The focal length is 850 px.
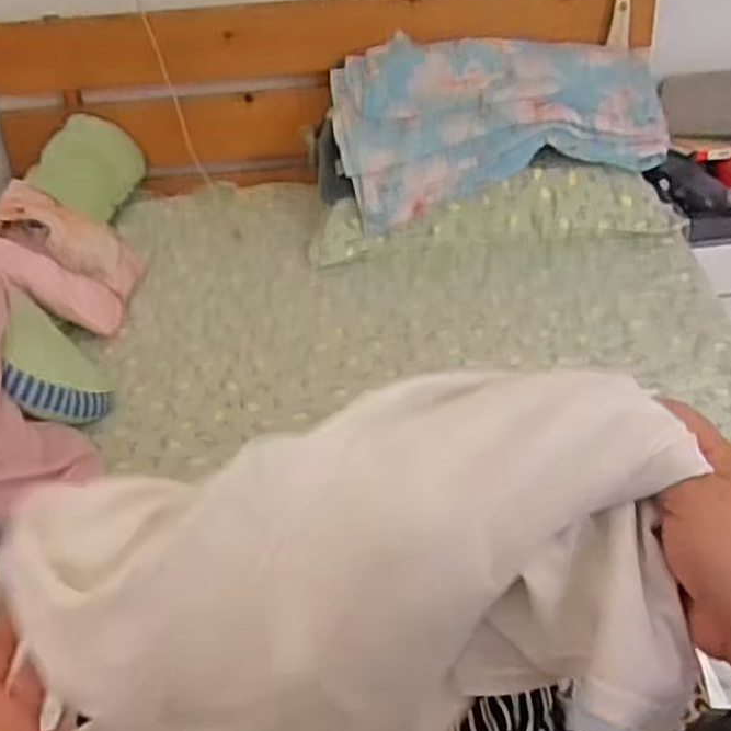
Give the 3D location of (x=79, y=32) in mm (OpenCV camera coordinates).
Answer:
(-614, -712, 1927)

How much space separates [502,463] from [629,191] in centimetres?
145.7

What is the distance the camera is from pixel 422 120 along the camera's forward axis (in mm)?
1671

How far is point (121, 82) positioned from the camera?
1.980 metres

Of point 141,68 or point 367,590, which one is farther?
point 141,68

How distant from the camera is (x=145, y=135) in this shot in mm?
2012

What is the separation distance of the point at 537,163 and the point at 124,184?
931 millimetres

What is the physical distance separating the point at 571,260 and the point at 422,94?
1.411ft

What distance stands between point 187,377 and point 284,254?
0.452m

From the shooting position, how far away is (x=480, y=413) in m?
0.392

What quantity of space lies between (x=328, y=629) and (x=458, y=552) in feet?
0.233

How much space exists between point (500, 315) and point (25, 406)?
0.811 metres

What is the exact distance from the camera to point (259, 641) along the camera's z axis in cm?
39.5

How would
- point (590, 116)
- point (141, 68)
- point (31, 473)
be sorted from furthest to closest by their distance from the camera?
1. point (141, 68)
2. point (590, 116)
3. point (31, 473)

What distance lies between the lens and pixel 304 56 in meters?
1.966

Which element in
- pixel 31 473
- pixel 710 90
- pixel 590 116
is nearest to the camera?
pixel 31 473

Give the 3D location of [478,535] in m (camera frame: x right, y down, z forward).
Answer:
(0.051, 0.077, 0.381)

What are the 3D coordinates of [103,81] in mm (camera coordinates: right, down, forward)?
(-581, -627, 1982)

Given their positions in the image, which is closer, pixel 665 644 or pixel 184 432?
pixel 665 644

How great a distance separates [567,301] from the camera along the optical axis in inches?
62.26

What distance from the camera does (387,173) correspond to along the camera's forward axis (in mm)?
1686

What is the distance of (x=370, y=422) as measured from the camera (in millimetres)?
396

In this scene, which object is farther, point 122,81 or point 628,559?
point 122,81
